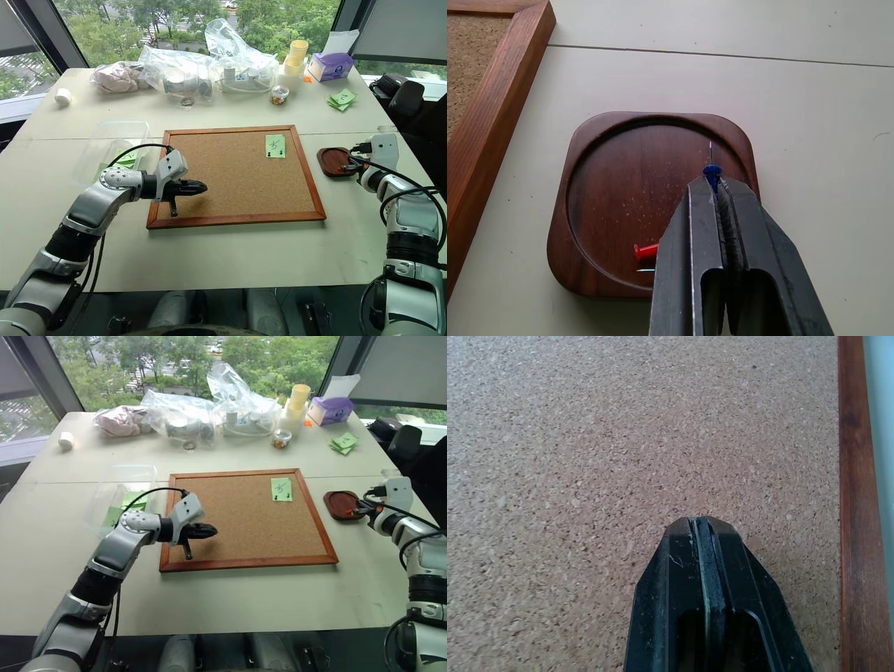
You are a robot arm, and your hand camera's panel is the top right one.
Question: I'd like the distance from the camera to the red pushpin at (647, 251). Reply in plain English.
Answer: In this image, the depth of the red pushpin at (647, 251) is roughly 0.110 meters.

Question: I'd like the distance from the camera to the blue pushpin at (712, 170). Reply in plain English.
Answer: In this image, the depth of the blue pushpin at (712, 170) is roughly 0.099 meters.

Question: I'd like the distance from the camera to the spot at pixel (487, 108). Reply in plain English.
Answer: In this image, the depth of the spot at pixel (487, 108) is roughly 0.144 meters.

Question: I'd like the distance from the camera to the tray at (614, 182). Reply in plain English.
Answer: In this image, the depth of the tray at (614, 182) is roughly 0.130 meters.

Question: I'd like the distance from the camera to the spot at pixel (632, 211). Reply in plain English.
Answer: In this image, the depth of the spot at pixel (632, 211) is roughly 0.123 meters.

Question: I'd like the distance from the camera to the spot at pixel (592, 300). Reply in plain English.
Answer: In this image, the depth of the spot at pixel (592, 300) is roughly 0.111 meters.

